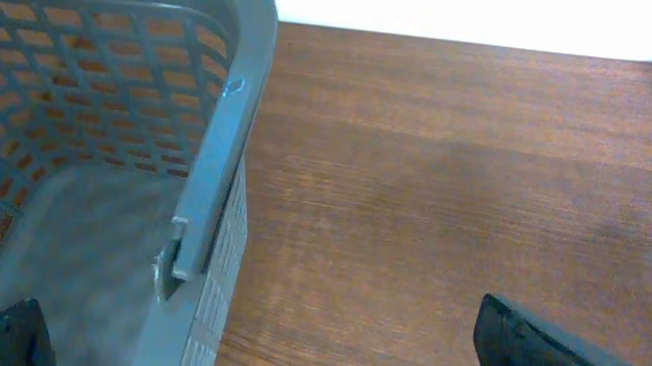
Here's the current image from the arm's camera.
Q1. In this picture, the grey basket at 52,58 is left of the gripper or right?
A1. left

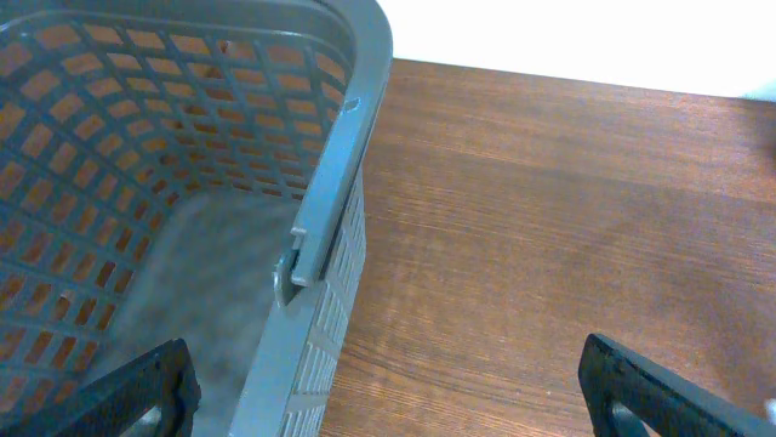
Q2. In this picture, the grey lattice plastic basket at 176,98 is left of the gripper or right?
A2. left

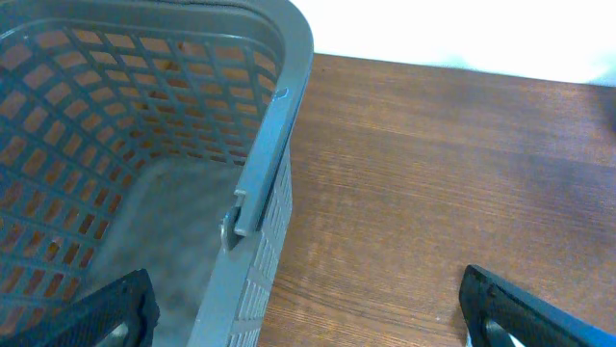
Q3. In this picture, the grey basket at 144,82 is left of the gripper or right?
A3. left

